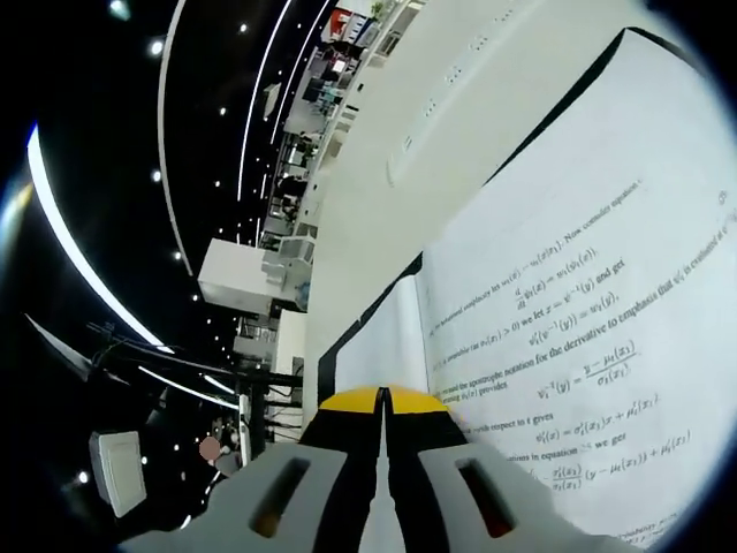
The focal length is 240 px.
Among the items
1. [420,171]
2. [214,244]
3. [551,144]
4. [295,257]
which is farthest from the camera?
[214,244]

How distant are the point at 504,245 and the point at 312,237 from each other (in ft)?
9.986

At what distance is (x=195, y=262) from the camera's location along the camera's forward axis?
3498 mm

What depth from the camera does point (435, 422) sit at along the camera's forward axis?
0.077 m

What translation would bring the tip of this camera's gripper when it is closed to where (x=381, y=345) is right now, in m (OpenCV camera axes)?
(-0.002, -0.019, 0.034)

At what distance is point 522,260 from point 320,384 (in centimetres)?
33.8

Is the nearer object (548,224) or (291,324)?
(548,224)

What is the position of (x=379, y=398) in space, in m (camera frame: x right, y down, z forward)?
(0.000, 0.053, 0.101)

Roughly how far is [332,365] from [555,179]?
29.7 cm

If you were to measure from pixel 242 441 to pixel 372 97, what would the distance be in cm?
82.6

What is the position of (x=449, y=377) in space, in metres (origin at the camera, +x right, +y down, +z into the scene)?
(0.028, 0.038, 0.089)

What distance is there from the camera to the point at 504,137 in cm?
9.6

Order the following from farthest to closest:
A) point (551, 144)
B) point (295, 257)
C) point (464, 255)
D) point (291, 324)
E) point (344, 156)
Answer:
point (295, 257) > point (291, 324) > point (344, 156) > point (464, 255) > point (551, 144)

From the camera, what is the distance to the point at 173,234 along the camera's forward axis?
2626 millimetres

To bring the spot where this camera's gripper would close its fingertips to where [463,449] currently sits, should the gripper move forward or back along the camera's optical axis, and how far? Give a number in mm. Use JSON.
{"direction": "back", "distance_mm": 68}

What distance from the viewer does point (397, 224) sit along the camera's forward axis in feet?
0.650

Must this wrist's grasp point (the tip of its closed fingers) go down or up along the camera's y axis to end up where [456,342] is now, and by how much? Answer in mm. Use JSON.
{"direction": "up", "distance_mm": 38}

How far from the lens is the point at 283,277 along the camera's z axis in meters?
3.666

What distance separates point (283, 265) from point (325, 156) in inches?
68.56

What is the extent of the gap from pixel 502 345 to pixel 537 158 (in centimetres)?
6.9

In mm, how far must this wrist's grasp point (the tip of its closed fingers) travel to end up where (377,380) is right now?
31

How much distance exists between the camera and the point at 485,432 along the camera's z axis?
0.212ft

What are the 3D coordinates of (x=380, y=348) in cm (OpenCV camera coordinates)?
(0.1, 4.6, 16.2)

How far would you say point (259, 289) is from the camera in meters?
3.825

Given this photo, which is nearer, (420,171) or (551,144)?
(551,144)

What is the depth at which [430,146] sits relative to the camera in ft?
0.557

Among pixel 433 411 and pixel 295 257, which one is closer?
pixel 433 411
